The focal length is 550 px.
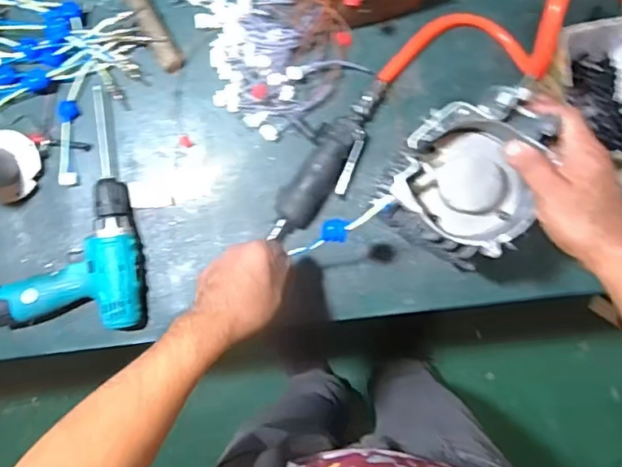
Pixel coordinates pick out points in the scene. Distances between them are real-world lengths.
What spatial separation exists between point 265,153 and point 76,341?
358mm

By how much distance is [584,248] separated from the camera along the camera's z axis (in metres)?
0.470

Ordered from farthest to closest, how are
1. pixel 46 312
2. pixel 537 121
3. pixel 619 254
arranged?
1. pixel 46 312
2. pixel 537 121
3. pixel 619 254

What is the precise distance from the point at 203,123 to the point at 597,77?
1.576ft

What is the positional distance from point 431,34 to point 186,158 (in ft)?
1.119

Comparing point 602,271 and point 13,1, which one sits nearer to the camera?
point 602,271

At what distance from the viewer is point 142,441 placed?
1.296 ft

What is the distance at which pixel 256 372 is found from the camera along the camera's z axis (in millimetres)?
1415

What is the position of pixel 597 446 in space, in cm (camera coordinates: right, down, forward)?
(63.7, 48.0, 140.0)

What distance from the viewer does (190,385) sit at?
1.458 ft

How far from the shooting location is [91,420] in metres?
0.381

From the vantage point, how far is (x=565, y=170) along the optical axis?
19.06 inches

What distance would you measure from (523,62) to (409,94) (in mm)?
131

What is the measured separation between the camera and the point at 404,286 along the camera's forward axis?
708 millimetres

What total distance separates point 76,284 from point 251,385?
0.821 m

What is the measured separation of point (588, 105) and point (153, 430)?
60.9 cm

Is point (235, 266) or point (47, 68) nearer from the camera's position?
point (235, 266)

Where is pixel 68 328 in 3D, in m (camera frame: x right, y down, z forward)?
(-0.328, 0.128, 0.711)

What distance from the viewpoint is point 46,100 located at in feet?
2.315

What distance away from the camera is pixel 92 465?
0.358 meters

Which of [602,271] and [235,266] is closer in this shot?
[602,271]

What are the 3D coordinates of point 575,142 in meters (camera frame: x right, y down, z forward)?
(0.211, -0.076, 0.487)

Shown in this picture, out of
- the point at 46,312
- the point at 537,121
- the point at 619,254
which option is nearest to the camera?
the point at 619,254
